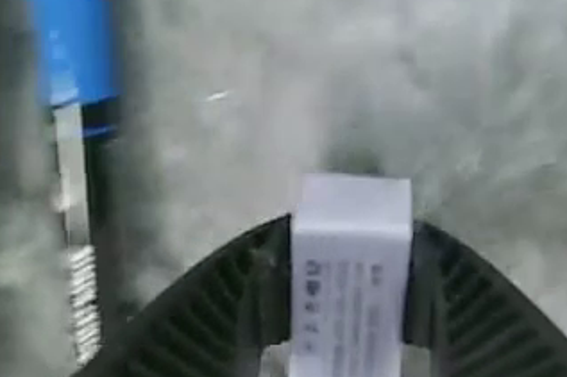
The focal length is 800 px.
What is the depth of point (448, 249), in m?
0.119
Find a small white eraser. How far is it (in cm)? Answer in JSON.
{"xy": [344, 376], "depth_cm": 12.3}
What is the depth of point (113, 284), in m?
0.134
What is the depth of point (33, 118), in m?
0.131
